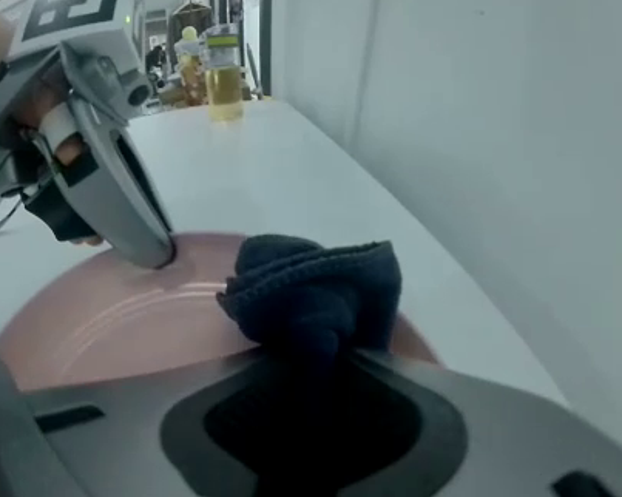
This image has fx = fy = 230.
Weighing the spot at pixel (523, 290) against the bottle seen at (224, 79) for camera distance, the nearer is the spot at pixel (523, 290).
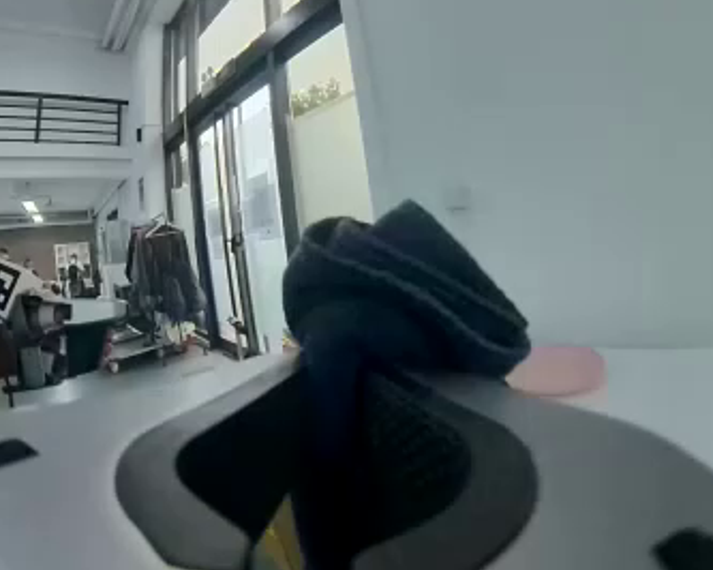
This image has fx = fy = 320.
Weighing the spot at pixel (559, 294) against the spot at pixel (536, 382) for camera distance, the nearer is the spot at pixel (536, 382).
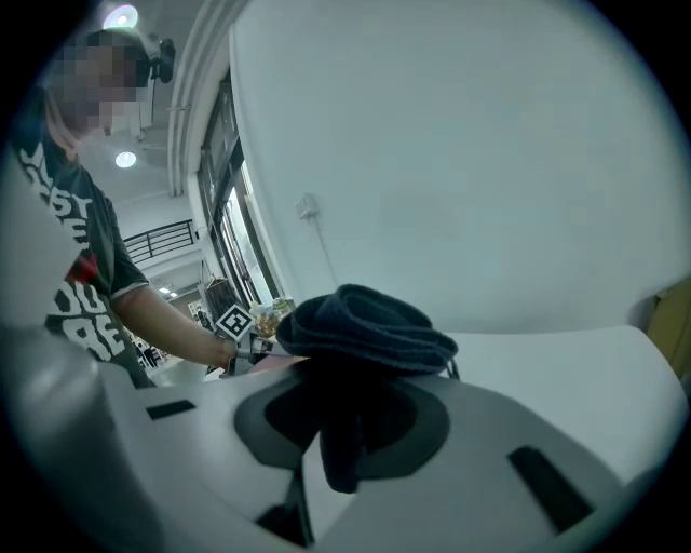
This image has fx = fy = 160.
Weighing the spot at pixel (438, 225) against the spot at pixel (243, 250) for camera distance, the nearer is the spot at pixel (438, 225).
